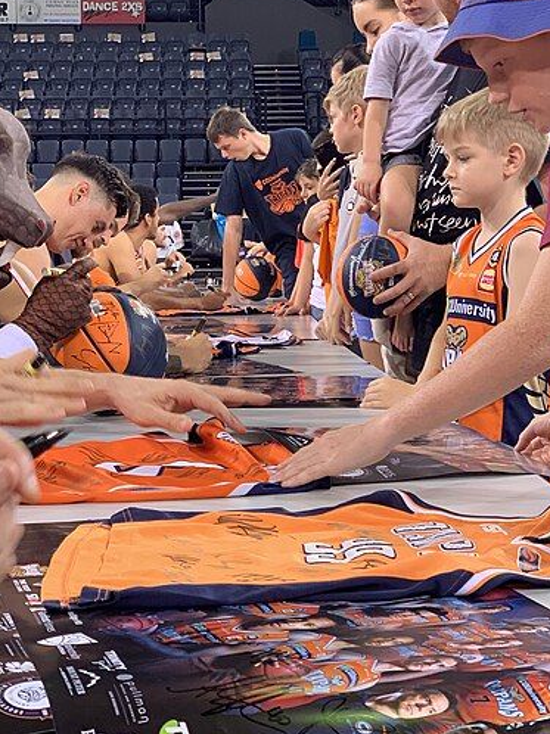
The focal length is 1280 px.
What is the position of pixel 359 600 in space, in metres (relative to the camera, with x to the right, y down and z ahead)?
(0.07, 0.21, 1.14)

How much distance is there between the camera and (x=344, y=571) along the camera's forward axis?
1193 millimetres

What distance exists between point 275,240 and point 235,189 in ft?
1.13

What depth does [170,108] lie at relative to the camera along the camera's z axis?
1522 cm

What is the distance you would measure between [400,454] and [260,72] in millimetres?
16057

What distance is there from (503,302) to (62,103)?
13574 millimetres

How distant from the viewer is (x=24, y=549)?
133 cm

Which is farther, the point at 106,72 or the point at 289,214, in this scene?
the point at 106,72

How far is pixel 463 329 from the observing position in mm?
2306

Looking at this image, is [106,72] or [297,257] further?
[106,72]

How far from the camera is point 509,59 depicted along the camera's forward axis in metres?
1.48

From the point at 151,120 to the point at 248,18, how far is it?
3.61m

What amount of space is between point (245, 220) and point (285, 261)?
385cm

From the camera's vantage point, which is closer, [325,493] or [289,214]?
[325,493]

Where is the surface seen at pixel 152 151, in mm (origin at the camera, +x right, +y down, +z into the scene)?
(-1401, -2474, 14597)

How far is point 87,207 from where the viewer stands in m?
3.24

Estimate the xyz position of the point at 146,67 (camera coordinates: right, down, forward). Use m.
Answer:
(-1.62, -3.80, 16.11)

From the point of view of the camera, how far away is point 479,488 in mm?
1659

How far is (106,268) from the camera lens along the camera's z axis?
5039 millimetres

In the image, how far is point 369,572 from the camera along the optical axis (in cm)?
117

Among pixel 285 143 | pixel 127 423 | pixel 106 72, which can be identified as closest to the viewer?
pixel 127 423

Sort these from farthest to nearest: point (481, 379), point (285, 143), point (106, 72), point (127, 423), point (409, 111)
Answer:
point (106, 72) → point (285, 143) → point (409, 111) → point (127, 423) → point (481, 379)

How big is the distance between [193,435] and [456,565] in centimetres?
77
